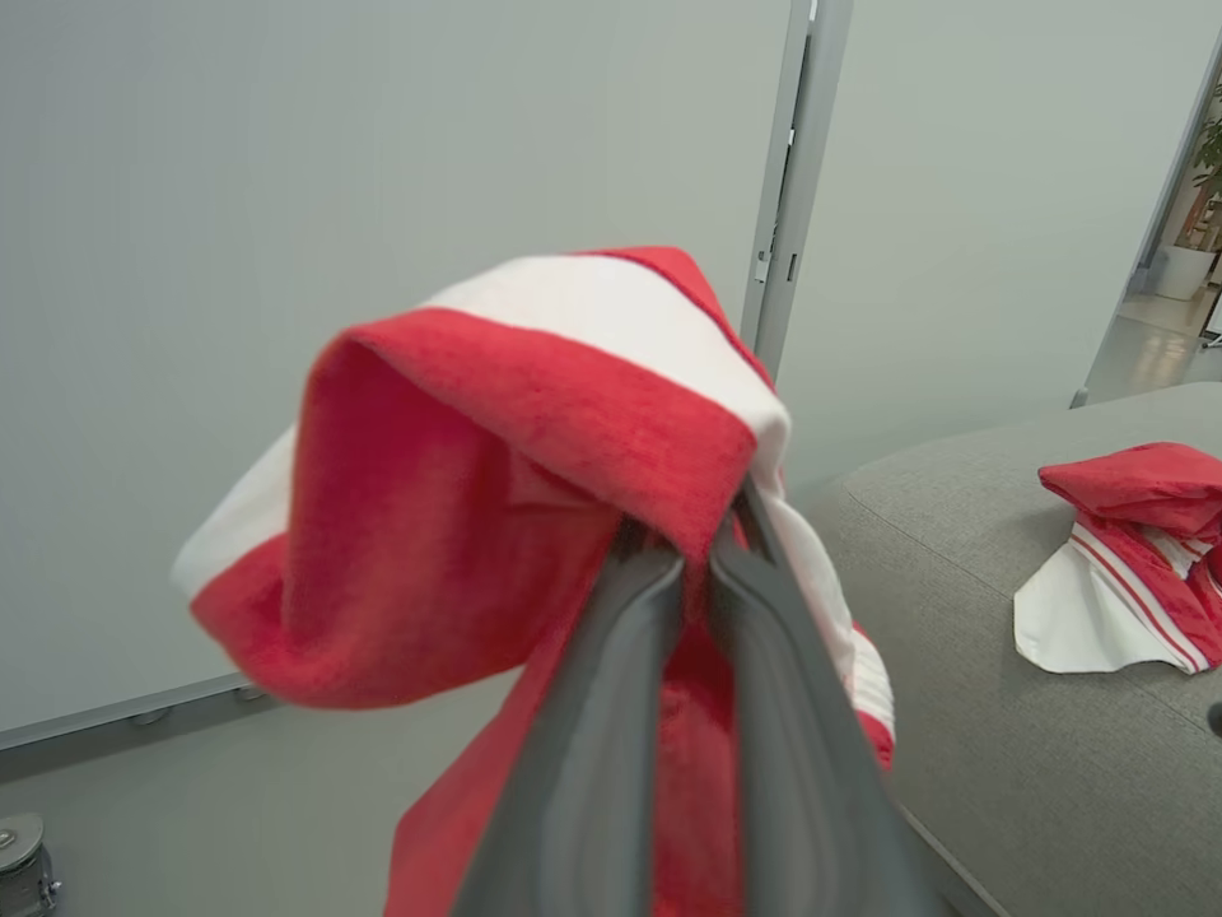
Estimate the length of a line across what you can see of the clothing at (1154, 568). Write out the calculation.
Real size ~ 14.7 cm
Edges: (1154, 660), (1156, 443)
Size in pixels = sqrt((1156 - 1154)**2 + (660 - 443)**2) = 217 px
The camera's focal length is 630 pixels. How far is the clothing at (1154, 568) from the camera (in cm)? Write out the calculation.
Distance = focal length * real size / size in pixels = 630 * 14.7 / 217 = 42.7 cm
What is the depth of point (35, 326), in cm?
41.4
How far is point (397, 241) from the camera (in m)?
0.525
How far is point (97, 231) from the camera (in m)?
0.412
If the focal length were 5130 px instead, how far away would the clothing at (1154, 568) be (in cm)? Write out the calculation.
Distance = focal length * real size / size in pixels = 5130 * 14.7 / 217 = 347.5 cm
